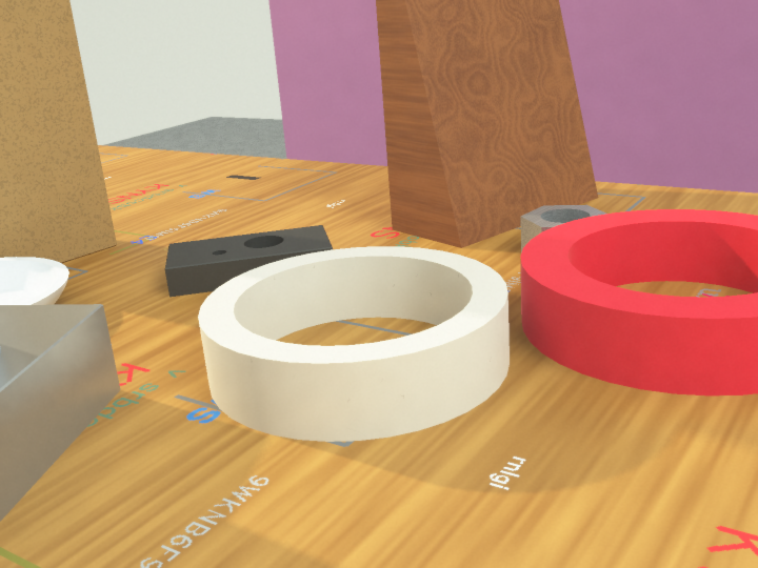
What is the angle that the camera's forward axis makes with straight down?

around 69 deg

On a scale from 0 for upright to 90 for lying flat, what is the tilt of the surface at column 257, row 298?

around 0 deg

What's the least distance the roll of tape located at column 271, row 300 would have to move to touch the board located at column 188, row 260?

around 1.5 in

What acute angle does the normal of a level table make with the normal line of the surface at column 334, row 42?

around 90 deg

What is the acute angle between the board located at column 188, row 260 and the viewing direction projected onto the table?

around 81 deg

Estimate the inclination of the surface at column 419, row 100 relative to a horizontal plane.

around 90 deg

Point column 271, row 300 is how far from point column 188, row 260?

around 2.9 in

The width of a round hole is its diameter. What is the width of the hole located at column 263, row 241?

around 0.7 in

